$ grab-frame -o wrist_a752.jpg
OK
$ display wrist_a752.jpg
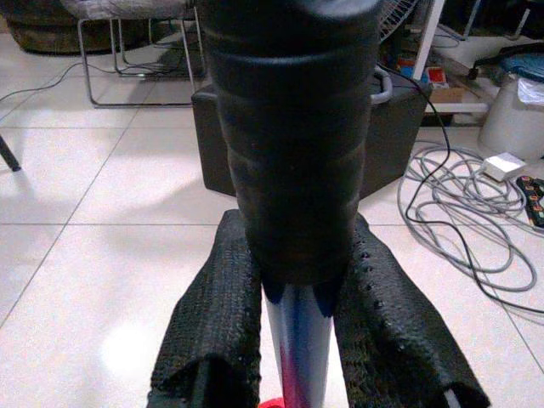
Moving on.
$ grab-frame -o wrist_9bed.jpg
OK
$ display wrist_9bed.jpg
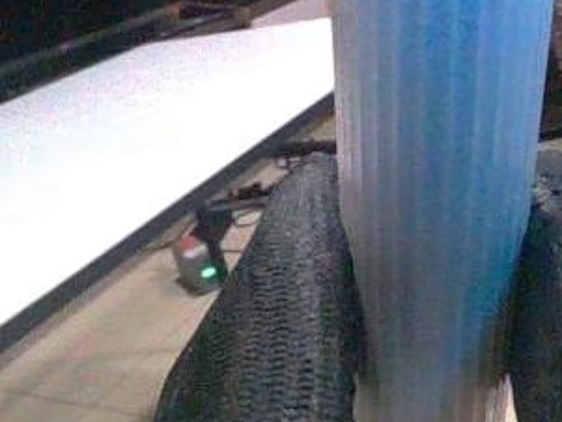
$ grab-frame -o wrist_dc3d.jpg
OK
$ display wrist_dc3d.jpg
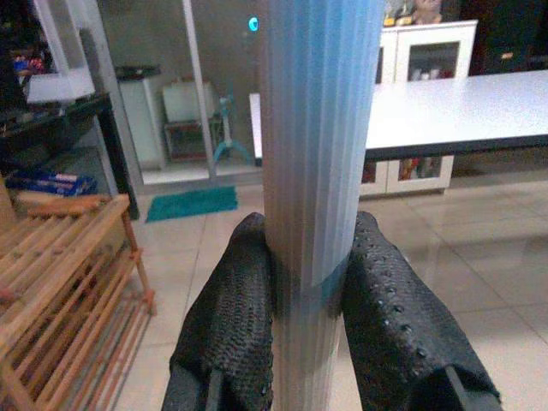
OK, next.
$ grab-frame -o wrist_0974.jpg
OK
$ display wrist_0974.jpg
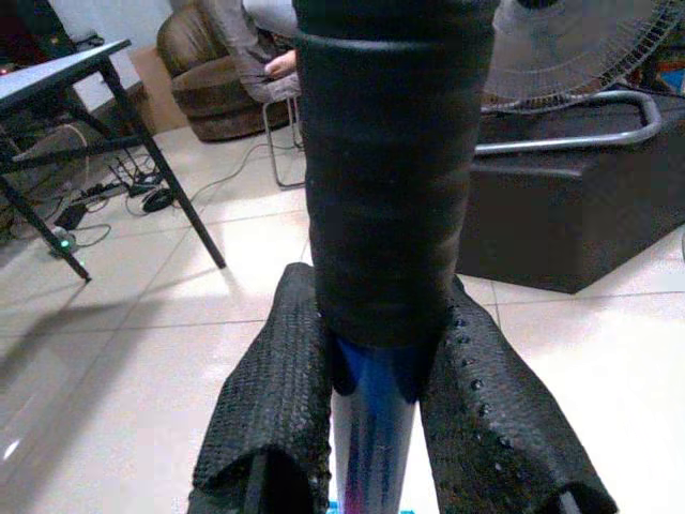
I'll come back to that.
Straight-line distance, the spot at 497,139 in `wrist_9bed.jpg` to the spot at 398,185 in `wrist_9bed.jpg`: 10 mm.
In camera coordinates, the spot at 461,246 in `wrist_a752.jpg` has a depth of 941 mm.
